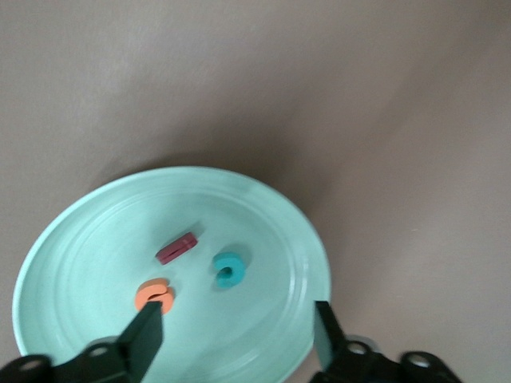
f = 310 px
wrist frame vert delta from the gripper's centerline to the green plate at (x=247, y=331) (centimetres) = 4.8 down
the green plate at (x=247, y=331) offset from the fingertips along pointing direction (centimetres) = 6.6
